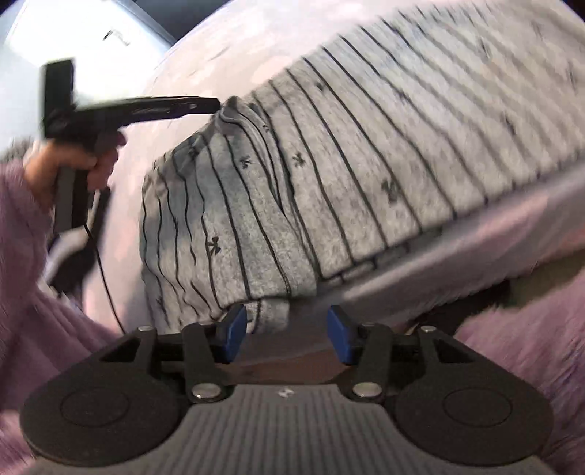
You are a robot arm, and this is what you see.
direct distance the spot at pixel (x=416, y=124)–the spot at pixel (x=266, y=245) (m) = 0.147
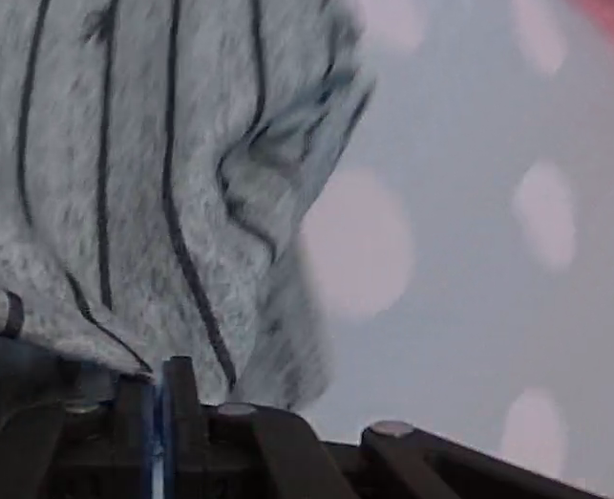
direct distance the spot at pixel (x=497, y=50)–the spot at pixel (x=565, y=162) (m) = 0.094
